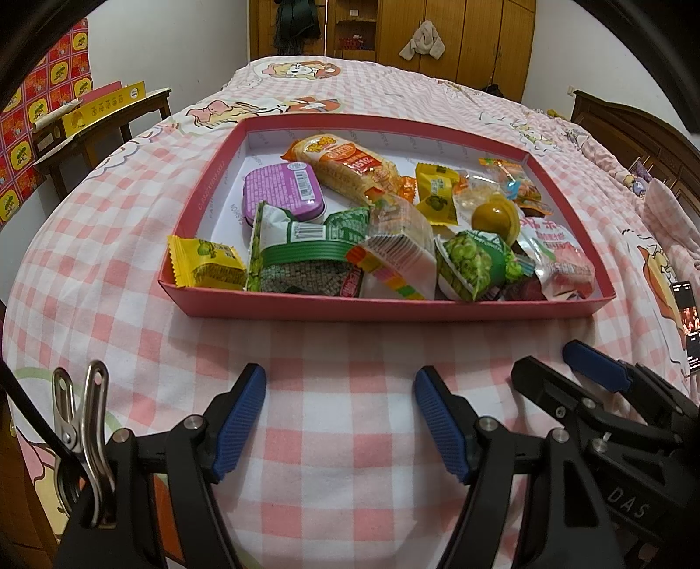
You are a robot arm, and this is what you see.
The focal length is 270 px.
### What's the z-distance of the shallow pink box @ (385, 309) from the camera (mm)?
I'd estimate 107 mm.

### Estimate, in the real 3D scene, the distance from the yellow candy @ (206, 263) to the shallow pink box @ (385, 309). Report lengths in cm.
It comes to 8.0 cm.

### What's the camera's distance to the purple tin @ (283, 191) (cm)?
That's 14.6 cm.

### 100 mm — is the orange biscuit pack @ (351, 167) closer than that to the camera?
No

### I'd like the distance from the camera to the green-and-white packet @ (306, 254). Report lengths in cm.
The depth is 10.9 cm.

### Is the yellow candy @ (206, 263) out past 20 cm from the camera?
No

